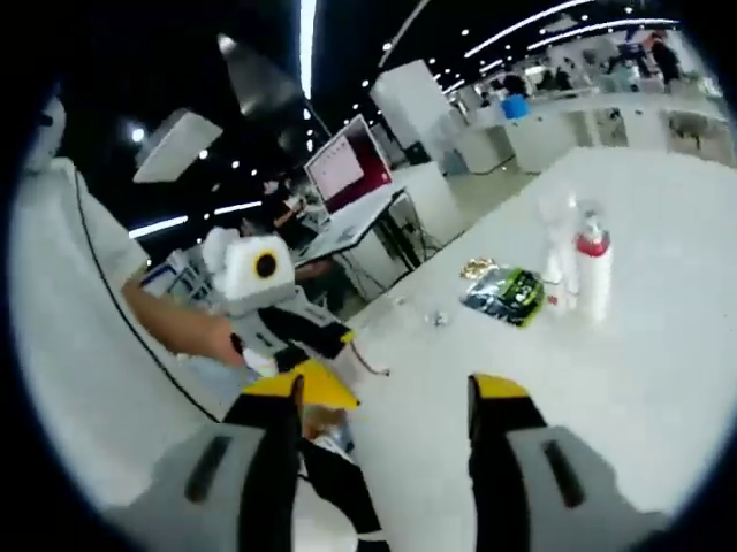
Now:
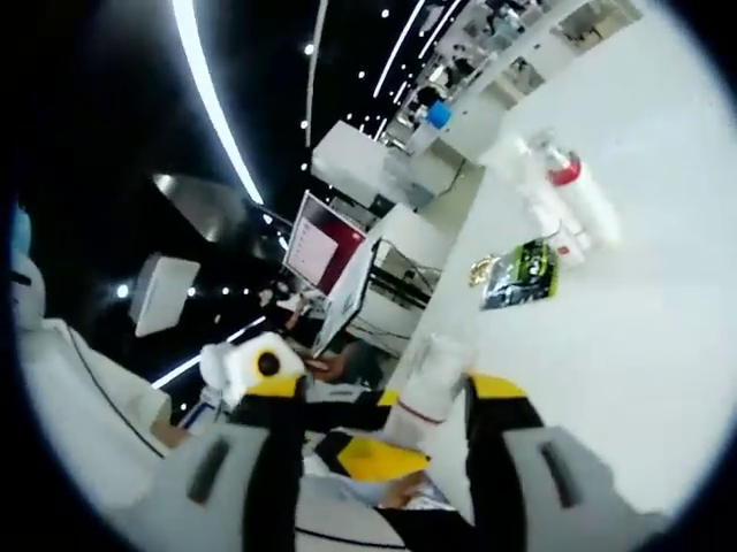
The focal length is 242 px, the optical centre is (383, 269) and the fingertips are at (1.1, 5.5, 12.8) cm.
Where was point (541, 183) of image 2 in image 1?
[568, 239]
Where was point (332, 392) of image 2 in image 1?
[307, 309]
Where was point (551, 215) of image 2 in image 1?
[559, 268]
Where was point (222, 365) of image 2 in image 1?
[224, 252]
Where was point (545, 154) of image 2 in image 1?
[585, 222]
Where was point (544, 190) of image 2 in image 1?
[567, 246]
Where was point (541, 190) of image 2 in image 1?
[565, 245]
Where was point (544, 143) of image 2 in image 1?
[590, 212]
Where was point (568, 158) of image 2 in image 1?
[602, 235]
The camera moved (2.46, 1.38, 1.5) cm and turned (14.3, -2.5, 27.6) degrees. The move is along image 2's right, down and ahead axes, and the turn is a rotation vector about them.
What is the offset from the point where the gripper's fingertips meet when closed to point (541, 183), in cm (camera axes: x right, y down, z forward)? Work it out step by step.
Match in image 1: (568, 239)
Lens distortion: too large to triangulate
Estimated depth ≈ 20.7 cm
Right of the camera ≈ 17.0 cm
Down from the camera ≈ -9.3 cm
From the fingertips = (right, down, depth) − fingertips = (17.0, -9.3, 20.7) − (1.1, 5.5, 12.8) = (15.9, -14.8, 7.9) cm
Between the fingers? no
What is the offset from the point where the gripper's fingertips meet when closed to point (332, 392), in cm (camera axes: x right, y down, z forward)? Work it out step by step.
Match in image 1: (307, 309)
Lens distortion: too large to triangulate
Estimated depth ≈ 18.7 cm
Right of the camera ≈ -4.5 cm
Down from the camera ≈ 10.7 cm
From the fingertips = (right, down, depth) − fingertips = (-4.5, 10.7, 18.7) − (1.1, 5.5, 12.8) = (-5.6, 5.2, 5.9) cm
Between the fingers? no
